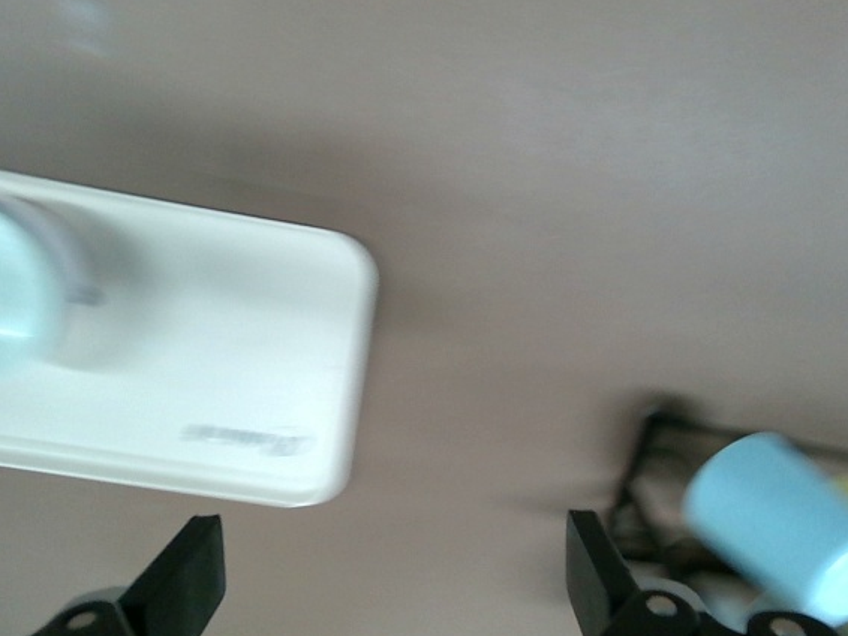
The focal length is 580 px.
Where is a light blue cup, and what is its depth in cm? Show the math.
Location: (761, 506)
Edges: (749, 579), (832, 486)
Size in the image = √((832 − 749)² + (579 − 486)²) = 125 px
Actual size ≈ 7.1 cm
Depth = focal length × actual size / size in the image = 580 × 7.1 / 125 = 32.9 cm
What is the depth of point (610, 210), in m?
0.40
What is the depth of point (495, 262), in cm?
41.2
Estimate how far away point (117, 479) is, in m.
0.45
